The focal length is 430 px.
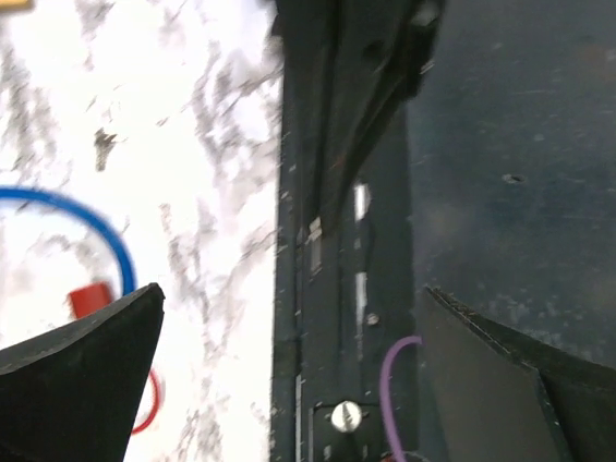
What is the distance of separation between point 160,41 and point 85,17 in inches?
3.07

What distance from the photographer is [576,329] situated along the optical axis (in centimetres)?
49.1

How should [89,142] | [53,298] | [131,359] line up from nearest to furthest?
[131,359], [53,298], [89,142]

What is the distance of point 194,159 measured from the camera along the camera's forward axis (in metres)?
0.44

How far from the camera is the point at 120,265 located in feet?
1.32

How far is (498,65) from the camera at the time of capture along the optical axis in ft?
1.75

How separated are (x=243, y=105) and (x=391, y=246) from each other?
0.22m

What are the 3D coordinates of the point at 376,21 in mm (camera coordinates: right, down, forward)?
(23, -69, 142)

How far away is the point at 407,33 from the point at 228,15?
0.38 m

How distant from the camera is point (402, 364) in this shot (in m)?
0.44

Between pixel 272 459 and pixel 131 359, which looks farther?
pixel 272 459

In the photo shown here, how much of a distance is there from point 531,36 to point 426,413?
482 millimetres

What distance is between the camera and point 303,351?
43.3 centimetres

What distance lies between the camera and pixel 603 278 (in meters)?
0.51

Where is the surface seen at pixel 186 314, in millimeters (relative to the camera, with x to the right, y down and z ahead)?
(-118, 82, 415)

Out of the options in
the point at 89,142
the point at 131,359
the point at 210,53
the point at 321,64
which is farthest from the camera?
the point at 210,53

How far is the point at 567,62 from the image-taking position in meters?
0.55

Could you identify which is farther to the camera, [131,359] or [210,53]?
[210,53]

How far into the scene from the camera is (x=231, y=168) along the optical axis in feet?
1.47

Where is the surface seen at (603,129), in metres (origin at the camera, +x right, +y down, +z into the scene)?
(0.380, -0.131, 0.548)

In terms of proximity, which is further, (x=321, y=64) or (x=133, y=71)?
(x=133, y=71)

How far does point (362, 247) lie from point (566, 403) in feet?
1.30

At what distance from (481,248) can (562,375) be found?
0.44 meters
